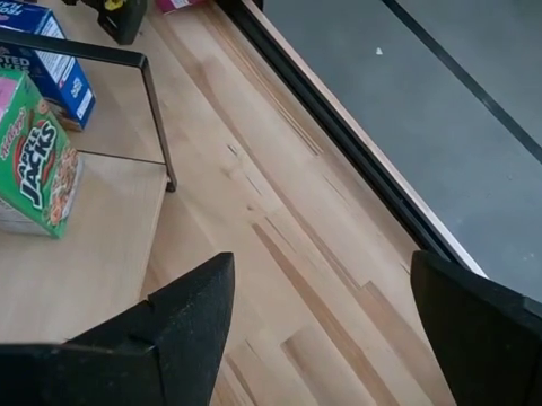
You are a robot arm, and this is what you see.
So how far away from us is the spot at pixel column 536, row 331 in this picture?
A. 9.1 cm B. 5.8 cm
B. 5.8 cm
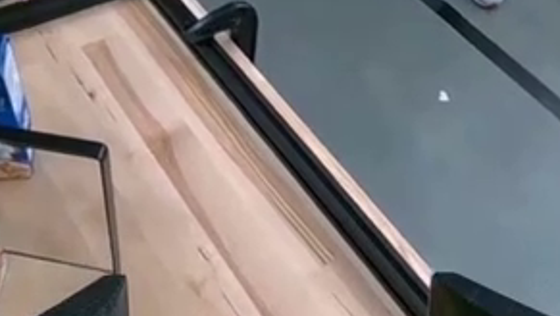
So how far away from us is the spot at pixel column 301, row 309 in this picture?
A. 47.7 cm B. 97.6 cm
A. 47.7 cm
